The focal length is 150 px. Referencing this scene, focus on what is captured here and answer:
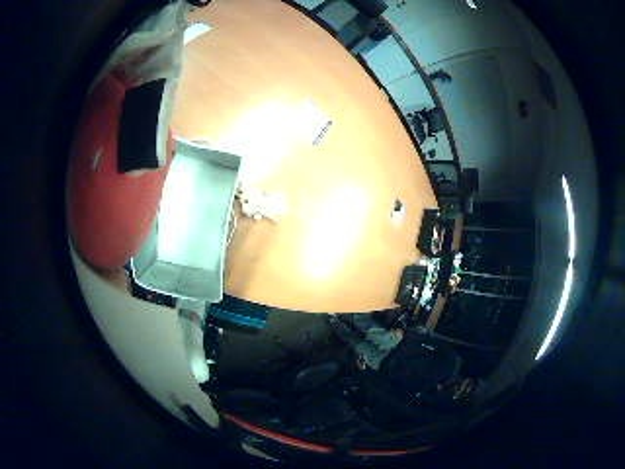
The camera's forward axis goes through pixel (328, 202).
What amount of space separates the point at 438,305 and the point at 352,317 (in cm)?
247.0

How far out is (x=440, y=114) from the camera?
1.94 m

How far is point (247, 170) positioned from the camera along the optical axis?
1.378 feet

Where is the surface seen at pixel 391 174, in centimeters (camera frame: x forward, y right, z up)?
(91.8, 41.2, 16.5)

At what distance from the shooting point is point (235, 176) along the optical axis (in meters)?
0.39

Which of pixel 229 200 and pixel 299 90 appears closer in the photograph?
pixel 229 200

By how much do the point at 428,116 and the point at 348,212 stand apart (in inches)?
106.58

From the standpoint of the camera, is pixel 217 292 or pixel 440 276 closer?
pixel 217 292

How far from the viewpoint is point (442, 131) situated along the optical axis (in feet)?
7.27

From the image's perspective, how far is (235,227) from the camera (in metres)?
0.40

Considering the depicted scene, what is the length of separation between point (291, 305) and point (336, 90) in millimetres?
1022

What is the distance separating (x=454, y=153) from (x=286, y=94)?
343.5 cm

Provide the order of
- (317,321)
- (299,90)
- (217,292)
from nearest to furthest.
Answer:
(217,292)
(299,90)
(317,321)

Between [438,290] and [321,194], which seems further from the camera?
[438,290]

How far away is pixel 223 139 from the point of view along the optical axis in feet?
1.21

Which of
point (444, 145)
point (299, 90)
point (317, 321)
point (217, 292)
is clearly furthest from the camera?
point (444, 145)

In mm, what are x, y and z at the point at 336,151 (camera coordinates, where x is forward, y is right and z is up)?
(638, 32, 218)

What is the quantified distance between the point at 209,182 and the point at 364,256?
2.492ft

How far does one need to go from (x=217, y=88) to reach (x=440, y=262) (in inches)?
87.12

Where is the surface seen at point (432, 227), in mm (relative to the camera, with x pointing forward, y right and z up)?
(1129, 928, -252)

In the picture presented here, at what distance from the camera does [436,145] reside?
2.53 meters

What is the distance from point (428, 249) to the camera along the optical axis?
1.07 metres

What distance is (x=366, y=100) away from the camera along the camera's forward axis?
0.79 metres
